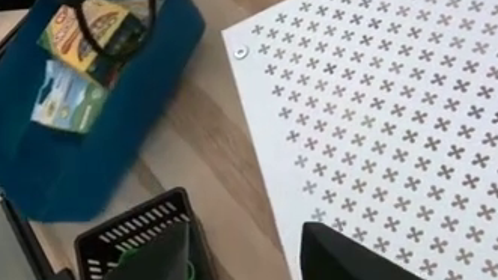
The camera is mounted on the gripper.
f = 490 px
If I wanted my jaws lined up with the small green card box at (65, 94), how far would I slide sideways (centimeters)? Format: JSON Count right as positive.

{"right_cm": -15.3}

What's the depth of the small green card box at (65, 94) in this frame (centimeters)? Format: JSON

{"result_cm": 52.1}

